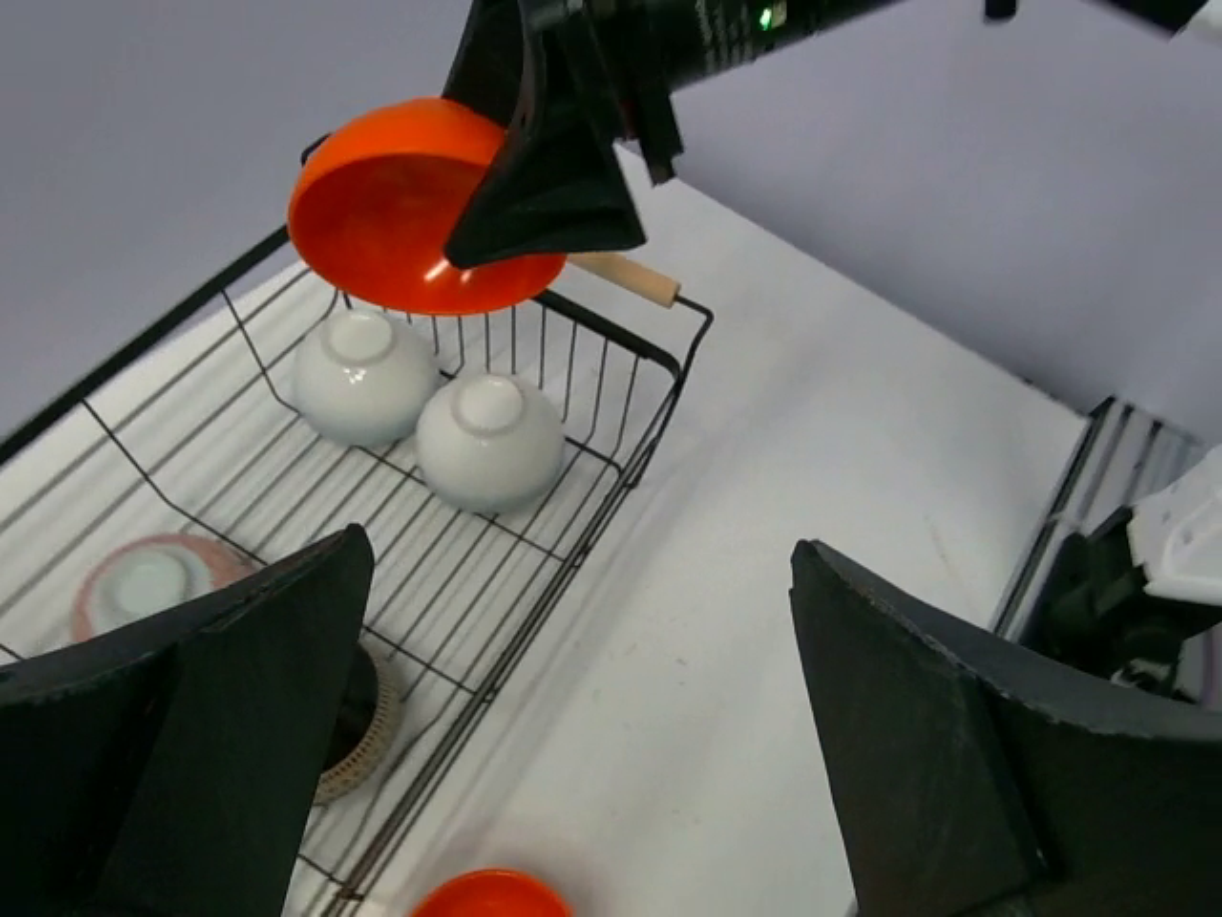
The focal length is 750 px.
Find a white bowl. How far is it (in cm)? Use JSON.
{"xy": [367, 377], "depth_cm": 56.4}
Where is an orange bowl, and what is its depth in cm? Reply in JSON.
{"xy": [379, 199], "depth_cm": 32.3}
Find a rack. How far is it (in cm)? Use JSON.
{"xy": [180, 438], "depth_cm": 60.4}
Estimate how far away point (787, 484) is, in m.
0.653
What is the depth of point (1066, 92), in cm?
60.7
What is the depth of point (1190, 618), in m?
0.486
